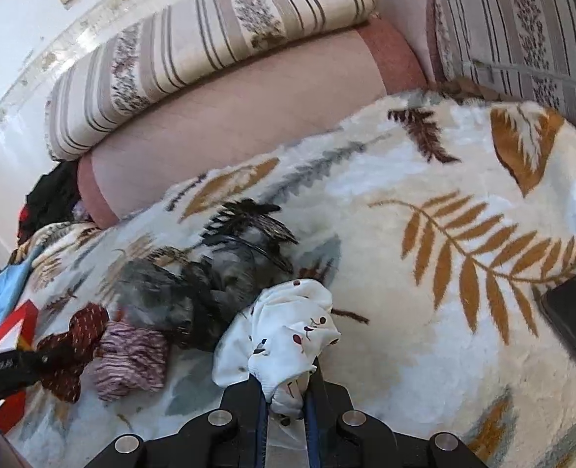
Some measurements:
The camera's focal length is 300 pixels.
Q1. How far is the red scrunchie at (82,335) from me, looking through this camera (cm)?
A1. It's about 20.1 centimeters away.

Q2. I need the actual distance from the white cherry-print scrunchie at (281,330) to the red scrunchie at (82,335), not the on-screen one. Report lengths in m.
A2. That's roughly 0.202 meters.

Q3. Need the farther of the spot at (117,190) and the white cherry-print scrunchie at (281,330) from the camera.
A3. The spot at (117,190) sits farther back.

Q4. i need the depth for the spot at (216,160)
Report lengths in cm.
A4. Approximately 56.2 centimeters.

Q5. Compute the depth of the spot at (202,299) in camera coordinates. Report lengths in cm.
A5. The camera is 17.7 centimeters from the spot at (202,299).

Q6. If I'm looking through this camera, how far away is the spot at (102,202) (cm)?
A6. Roughly 59.8 centimeters.

